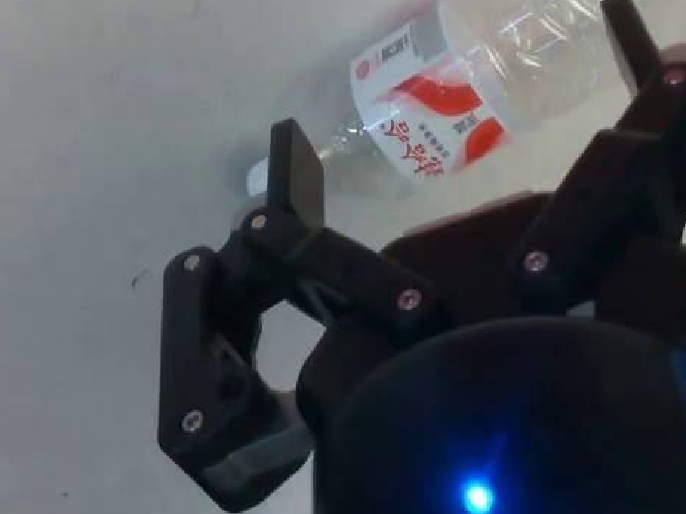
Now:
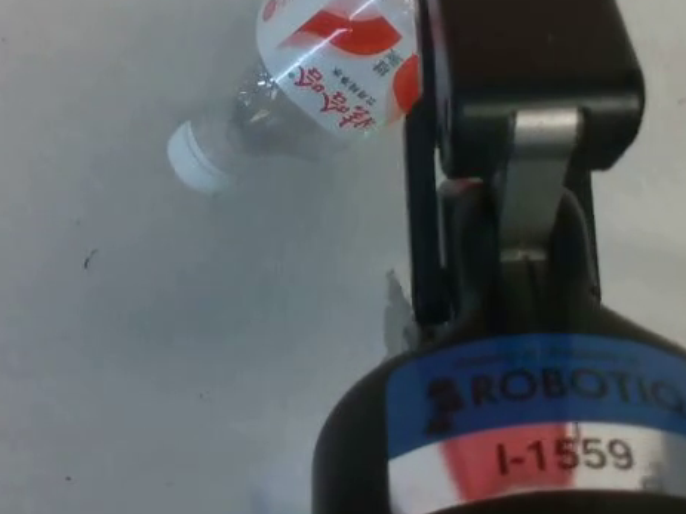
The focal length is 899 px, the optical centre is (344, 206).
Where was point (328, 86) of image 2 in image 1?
[412, 138]
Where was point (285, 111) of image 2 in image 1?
[370, 156]
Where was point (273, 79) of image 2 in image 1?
[365, 128]
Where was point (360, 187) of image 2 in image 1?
[397, 232]
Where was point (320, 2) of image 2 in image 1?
[415, 68]
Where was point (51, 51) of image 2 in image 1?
[151, 88]
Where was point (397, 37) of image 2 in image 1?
[478, 103]
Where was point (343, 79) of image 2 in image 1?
[426, 133]
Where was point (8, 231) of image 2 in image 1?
[71, 248]
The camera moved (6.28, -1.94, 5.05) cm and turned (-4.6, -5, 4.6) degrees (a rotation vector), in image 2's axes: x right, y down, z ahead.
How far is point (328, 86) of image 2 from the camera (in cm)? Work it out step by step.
Match in image 1: (412, 138)
Lens distortion: small
Corrected for the turn = (412, 138) rotated by (4.6, 5, -4.6) degrees = (484, 55)
Shift in x = 484 - 328 = 156 px
Pixels from centre = 484 - 344 = 140 px
Depth = (focal length * move right - pixels from centre * move ahead) / shift = (899 * 6.28 - 140 * 5.05) / 156 = (5645.72 - 707) / 156 = 4938.72 / 156 = 31.7 cm
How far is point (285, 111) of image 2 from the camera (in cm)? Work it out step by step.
Match in image 1: (370, 156)
Lens distortion: small
Corrected for the turn = (370, 156) rotated by (4.6, 5, -4.6) degrees = (442, 77)
Shift in x = 442 - 285 = 157 px
Pixels from centre = 442 - 344 = 98 px
Depth = (focal length * move right - pixels from centre * move ahead) / shift = (899 * 6.28 - 98 * 5.05) / 157 = (5645.72 - 494.9) / 157 = 5150.82 / 157 = 32.8 cm
